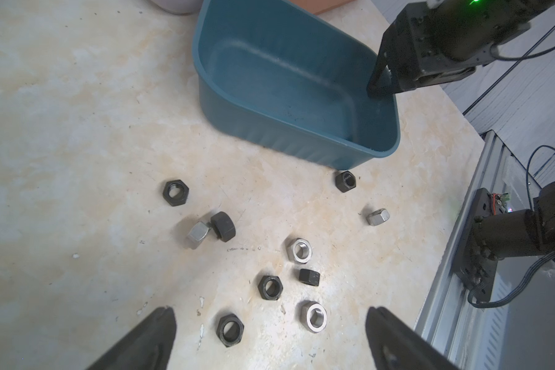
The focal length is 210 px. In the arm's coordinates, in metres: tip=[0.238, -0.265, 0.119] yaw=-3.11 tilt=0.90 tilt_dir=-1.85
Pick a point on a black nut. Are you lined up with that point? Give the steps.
Black nut: pixel (229, 325)
Where the gripper would land, going straight down: (222, 296)
Error right in the image ≈ 0.008 m
Error up in the image ≈ -0.021 m
Image right, in the arm's axes = (cos(yaw), sin(yaw)) = (cos(-3.11), sin(-3.11)) = (-1.000, -0.032)
Image up, in the arm's axes = (-sin(yaw), cos(yaw)) = (0.032, -1.000)
Move = error right × image right + error up × image up = 0.008 × (-1.000, -0.032) + (-0.021) × (0.032, -1.000) = (-0.009, 0.021) m
Target = tip + move = (0.238, -0.265) + (-0.009, 0.021) = (0.229, -0.244) m
Length of the move = √((-0.009)² + 0.021²) = 0.023 m
Lined up (within 0.02 m)? 0.023 ≥ 0.02, so no
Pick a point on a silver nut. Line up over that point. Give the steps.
Silver nut: pixel (313, 316)
Where the gripper would land, going straight down: (222, 296)
Error right in the image ≈ 0.091 m
Error up in the image ≈ -0.019 m
Image right, in the arm's axes = (cos(yaw), sin(yaw)) = (cos(-3.11), sin(-3.11)) = (-1.000, -0.032)
Image up, in the arm's axes = (-sin(yaw), cos(yaw)) = (0.032, -1.000)
Move = error right × image right + error up × image up = 0.091 × (-1.000, -0.032) + (-0.019) × (0.032, -1.000) = (-0.092, 0.016) m
Target = tip + move = (0.238, -0.265) + (-0.092, 0.016) = (0.146, -0.249) m
Length of the move = √((-0.092)² + 0.016²) = 0.093 m
Lined up already (within 0.02 m)? 0.093 ≥ 0.02, so no
